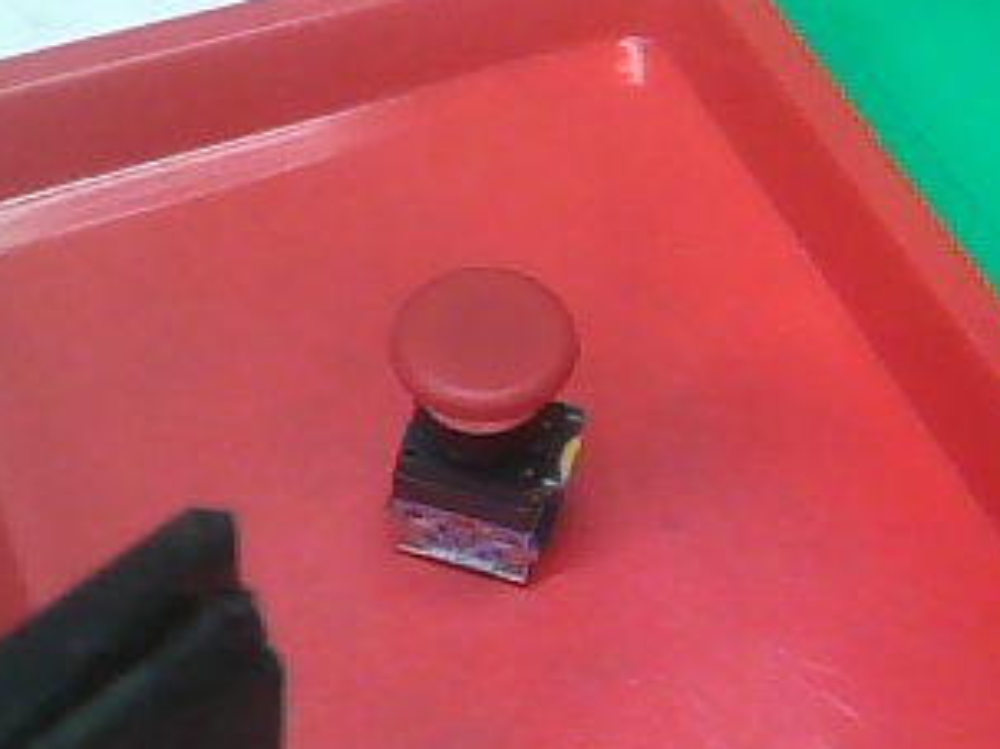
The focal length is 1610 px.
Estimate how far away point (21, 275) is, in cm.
41.9
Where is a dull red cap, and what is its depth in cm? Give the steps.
Pixel: (480, 344)
Edge pixels: (414, 397), (551, 294)
Size in pixels = √((551 - 414)² + (397 - 294)²) = 171 px
Real size ≈ 3.6 cm
Depth = focal length · real size / size in pixels = 1610 · 3.6 / 171 = 33.9 cm
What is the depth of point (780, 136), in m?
0.459
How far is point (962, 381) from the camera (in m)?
0.408
